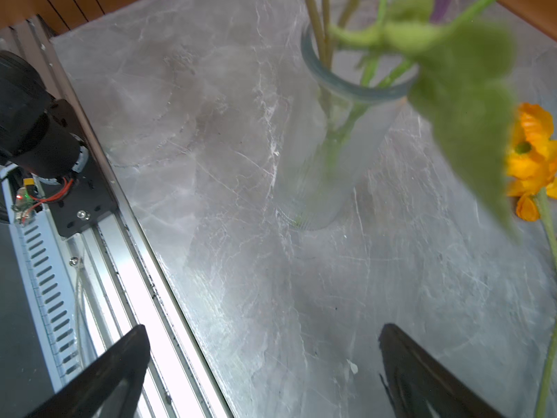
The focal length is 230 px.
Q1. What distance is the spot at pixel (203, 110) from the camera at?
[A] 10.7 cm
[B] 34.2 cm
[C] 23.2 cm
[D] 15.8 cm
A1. B

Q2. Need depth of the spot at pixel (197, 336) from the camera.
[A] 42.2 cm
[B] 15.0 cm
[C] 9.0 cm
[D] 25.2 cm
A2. D

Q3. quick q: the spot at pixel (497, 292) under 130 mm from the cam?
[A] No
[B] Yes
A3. A

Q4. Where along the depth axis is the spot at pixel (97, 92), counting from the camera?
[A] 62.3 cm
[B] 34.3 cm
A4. B

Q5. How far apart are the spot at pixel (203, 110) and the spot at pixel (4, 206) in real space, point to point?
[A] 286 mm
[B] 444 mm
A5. A

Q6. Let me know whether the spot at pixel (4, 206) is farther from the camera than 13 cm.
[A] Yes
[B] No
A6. A

